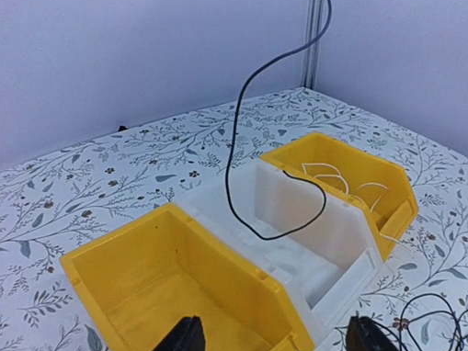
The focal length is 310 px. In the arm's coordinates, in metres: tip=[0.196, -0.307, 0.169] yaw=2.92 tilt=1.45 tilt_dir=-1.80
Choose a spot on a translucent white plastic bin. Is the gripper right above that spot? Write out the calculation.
Translucent white plastic bin: at (325, 262)
Spot straight below the gripper: below the picture
Gap right in the picture ≈ 0.072 m
Gap up in the picture ≈ 0.178 m
Picture right, in the arm's axes = (cos(yaw), sin(yaw)) = (cos(2.92), sin(2.92)) = (-0.976, 0.220)
Picture up, in the arm's axes = (-sin(yaw), cos(yaw)) = (-0.220, -0.976)
Move = gap right × picture right + gap up × picture up = 0.072 × (-0.976, 0.220) + 0.178 × (-0.220, -0.976) = (-0.109, -0.158) m
Target = tip + move = (0.196, -0.307) + (-0.109, -0.158) = (0.087, -0.465) m
Distance to move = √((-0.109)² + (-0.158)²) = 0.192 m
Lined up (within 0.02 m)? 0.192 ≥ 0.02, so no
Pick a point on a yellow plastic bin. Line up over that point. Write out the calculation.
Yellow plastic bin: at (158, 271)
Spot straight below the gripper: below the picture
Gap right in the picture ≈ -0.103 m
Gap up in the picture ≈ 0.142 m
Picture right, in the arm's axes = (cos(yaw), sin(yaw)) = (cos(2.92), sin(2.92)) = (-0.976, 0.220)
Picture up, in the arm's axes = (-sin(yaw), cos(yaw)) = (-0.220, -0.976)
Move = gap right × picture right + gap up × picture up = -0.103 × (-0.976, 0.220) + 0.142 × (-0.220, -0.976) = (0.069, -0.161) m
Target = tip + move = (0.196, -0.307) + (0.069, -0.161) = (0.265, -0.468) m
Distance to move = √(0.069² + (-0.161)²) = 0.175 m
Already lined up (within 0.02 m)? 0.175 ≥ 0.02, so no
